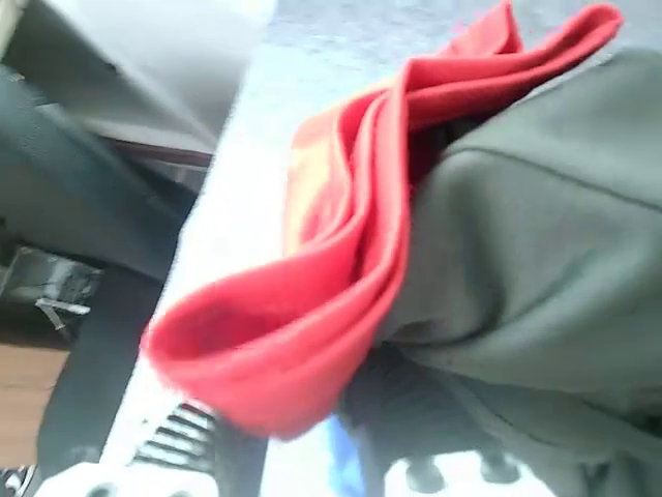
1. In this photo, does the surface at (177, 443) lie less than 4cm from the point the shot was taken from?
no
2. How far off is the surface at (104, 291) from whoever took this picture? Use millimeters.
1099mm
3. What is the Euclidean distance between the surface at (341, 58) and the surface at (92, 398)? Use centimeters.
93.3cm
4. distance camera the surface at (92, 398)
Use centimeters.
101.4cm
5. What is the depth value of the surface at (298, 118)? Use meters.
0.418m
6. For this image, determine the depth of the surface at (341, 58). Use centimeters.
41.6cm
